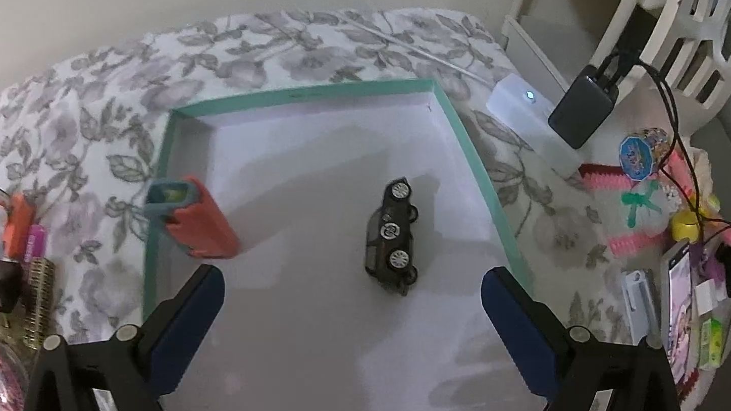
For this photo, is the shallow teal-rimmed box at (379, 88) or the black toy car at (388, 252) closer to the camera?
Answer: The black toy car
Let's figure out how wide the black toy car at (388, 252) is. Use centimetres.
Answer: Approx. 2.7 centimetres
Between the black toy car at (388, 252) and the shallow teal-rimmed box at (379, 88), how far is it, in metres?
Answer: Approx. 0.149 metres
